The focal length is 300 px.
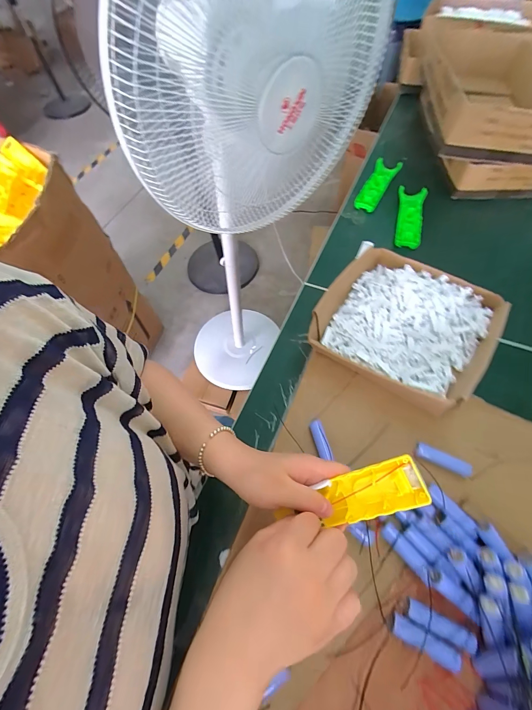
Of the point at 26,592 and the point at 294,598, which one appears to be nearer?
the point at 26,592

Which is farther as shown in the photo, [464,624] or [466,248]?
[466,248]

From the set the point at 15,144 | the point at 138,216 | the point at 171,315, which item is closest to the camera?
the point at 15,144

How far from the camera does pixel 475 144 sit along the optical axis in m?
0.556

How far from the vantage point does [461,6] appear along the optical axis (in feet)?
3.254

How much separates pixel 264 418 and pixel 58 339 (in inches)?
11.65

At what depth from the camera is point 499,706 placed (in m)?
0.270

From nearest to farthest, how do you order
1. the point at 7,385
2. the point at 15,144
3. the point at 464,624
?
the point at 7,385 < the point at 464,624 < the point at 15,144

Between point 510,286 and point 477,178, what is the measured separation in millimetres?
233

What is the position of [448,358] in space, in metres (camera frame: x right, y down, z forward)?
(0.278, 0.006, 0.459)

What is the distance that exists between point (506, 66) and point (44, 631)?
1.297m

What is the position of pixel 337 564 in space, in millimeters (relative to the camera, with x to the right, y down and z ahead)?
(55, 161, 233)

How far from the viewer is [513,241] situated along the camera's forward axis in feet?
1.988

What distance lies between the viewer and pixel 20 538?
0.164m

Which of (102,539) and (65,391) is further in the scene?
(65,391)

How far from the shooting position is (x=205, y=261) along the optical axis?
1.508m

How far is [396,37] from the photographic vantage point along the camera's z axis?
153.3 centimetres

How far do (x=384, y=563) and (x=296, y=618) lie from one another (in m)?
0.183

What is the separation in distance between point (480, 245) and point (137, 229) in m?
1.729

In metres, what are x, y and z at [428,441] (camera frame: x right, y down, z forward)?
(0.221, 0.117, 0.411)

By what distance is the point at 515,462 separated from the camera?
1.316ft

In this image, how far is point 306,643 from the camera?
0.207 meters

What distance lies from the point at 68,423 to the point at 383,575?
35.5 centimetres
